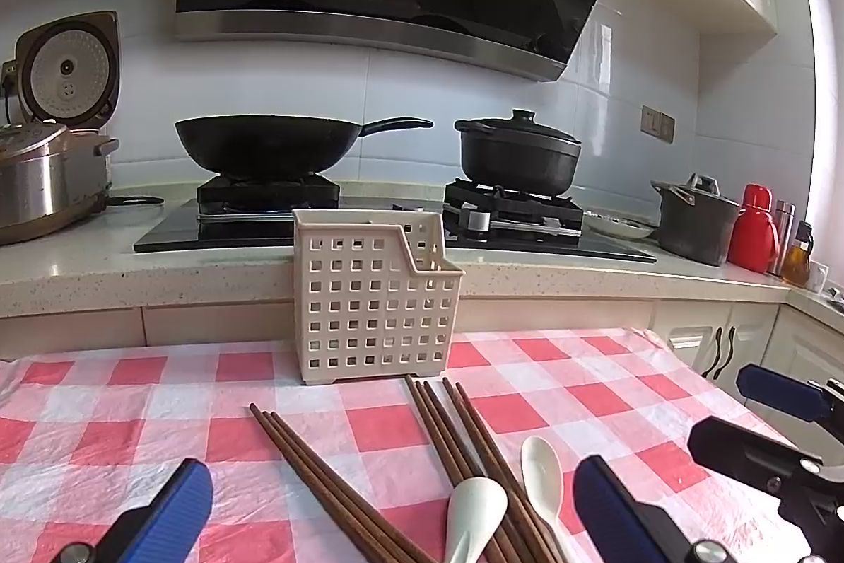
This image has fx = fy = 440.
Operator: If this picture were rotated 180 degrees, would the wok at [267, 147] end up to the right or left of the red bottle at [754, 243]?
Robot: right
Operator: At a constant speed, which of the wok or the red bottle at [754, 243] would the camera reach sooner if heading straight for it?
Robot: the wok
Operator: With fake shallow focus locked on the nearest part of the scene, which of the wok or the red bottle at [754, 243] would look softer?
Robot: the red bottle
Operator: Suppose the wok and the red bottle at [754, 243] switched positions. On which side of the red bottle at [754, 243] would the wok then be, right or left?
Robot: right
